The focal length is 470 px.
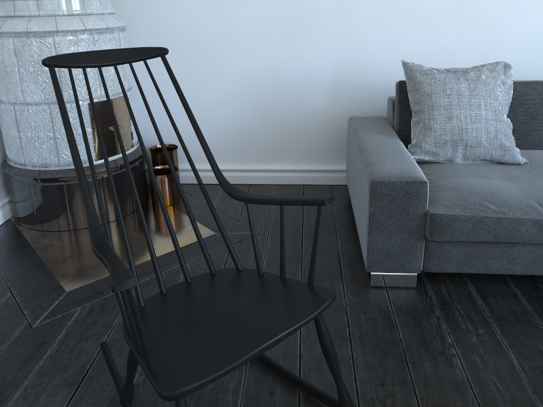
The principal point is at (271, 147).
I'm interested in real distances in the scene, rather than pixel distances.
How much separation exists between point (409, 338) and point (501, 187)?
0.74 metres

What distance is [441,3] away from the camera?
8.67 ft

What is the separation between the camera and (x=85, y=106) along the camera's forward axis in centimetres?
235

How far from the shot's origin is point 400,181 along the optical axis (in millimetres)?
1765

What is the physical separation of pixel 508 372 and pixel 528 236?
519 millimetres

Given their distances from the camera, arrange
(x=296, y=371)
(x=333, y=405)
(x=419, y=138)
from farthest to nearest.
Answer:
(x=419, y=138), (x=296, y=371), (x=333, y=405)

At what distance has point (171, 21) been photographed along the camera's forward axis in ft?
9.12

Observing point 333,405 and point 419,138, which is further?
point 419,138

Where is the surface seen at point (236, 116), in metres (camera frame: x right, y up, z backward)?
(-0.22, 0.19, -2.93)

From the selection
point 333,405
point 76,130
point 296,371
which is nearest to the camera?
point 333,405

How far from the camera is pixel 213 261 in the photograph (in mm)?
2146

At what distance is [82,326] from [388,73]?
6.79 ft

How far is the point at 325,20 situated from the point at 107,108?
1.32 meters

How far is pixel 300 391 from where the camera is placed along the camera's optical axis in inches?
56.0

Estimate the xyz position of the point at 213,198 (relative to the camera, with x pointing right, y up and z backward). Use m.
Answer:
(-0.35, -0.31, -2.83)

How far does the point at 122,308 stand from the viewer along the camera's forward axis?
45.2 inches

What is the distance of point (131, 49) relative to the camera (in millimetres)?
1490

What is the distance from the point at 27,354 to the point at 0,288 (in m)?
0.50

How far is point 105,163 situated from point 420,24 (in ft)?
6.66

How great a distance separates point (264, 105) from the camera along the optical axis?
2894 mm

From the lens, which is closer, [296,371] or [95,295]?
[296,371]

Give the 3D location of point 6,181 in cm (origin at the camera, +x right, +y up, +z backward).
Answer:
(-149, -19, -262)

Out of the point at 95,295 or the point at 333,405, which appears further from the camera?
the point at 95,295
